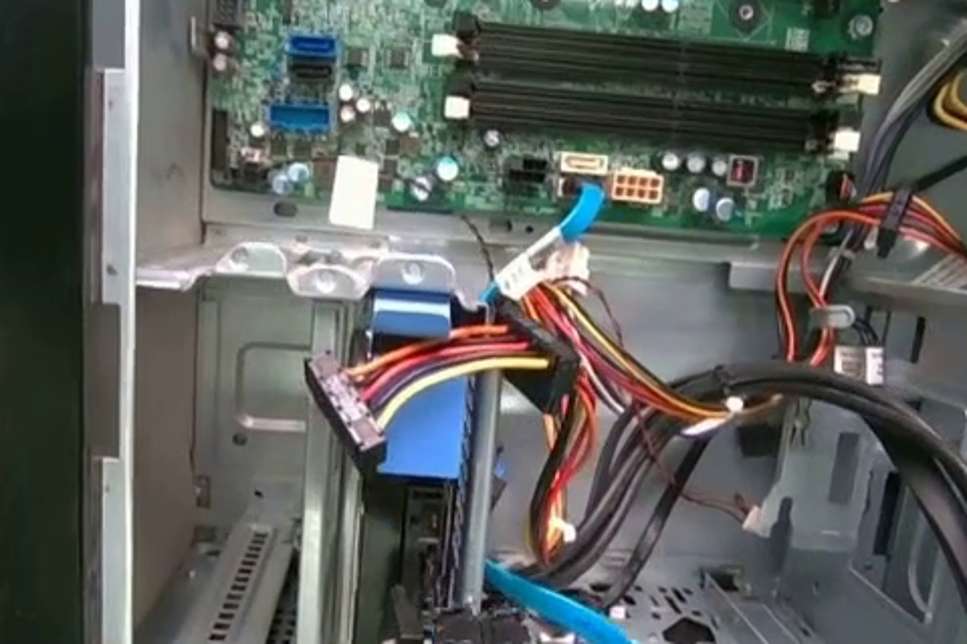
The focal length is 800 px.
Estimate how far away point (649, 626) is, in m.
0.31
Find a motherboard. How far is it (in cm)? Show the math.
Location: (445, 37)
Edge pixels: (208, 38), (870, 54)
Size in pixels = √((870 − 208)² + (54 − 38)²) = 662 px
Actual size ≈ 25.0 cm
Distance = focal length × actual size ÷ size in pixels = 800 × 25.0 ÷ 662 = 30.2 cm
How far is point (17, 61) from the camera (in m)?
0.15
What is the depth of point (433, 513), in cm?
18.6
